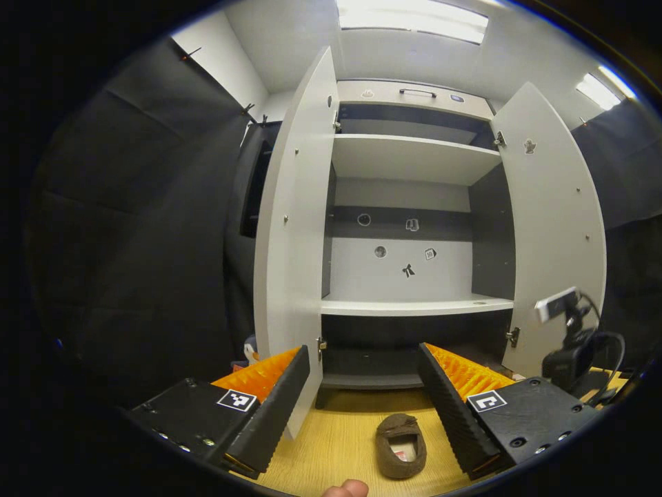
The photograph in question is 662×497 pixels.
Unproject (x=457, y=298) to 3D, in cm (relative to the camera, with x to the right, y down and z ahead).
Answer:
(36.5, 16.9, 55.3)

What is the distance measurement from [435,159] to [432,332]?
0.56 metres

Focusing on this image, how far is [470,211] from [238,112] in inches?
44.12

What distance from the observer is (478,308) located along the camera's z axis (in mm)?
343

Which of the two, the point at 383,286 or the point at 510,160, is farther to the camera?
the point at 383,286

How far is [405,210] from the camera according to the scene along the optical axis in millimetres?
606

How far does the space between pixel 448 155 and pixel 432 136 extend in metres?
0.21

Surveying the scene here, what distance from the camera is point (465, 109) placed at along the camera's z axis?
412 mm

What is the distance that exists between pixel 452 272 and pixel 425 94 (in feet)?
1.98

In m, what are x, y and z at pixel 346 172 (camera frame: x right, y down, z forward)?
(0.038, -0.251, 0.606)

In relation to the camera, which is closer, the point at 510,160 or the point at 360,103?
the point at 510,160

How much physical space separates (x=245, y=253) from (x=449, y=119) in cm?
90.1

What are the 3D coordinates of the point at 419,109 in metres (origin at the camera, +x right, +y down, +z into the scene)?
(0.218, -0.437, 0.454)

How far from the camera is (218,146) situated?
76.2cm

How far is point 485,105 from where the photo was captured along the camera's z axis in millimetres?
399

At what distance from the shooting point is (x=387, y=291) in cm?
60.5

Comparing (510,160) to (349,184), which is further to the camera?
(349,184)

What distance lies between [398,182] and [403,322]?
48.0cm

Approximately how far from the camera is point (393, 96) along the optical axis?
0.45 m

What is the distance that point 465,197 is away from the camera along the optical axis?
1.888 ft

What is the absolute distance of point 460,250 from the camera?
566 millimetres
